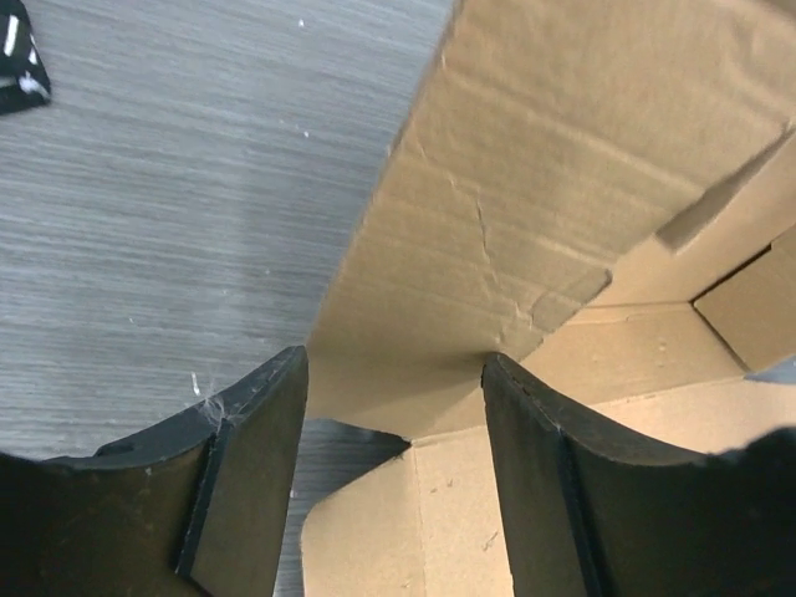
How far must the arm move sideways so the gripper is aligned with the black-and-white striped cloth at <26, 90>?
0.165 metres to the left
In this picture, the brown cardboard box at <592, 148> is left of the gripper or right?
Right
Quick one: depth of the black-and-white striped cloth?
0.216 metres
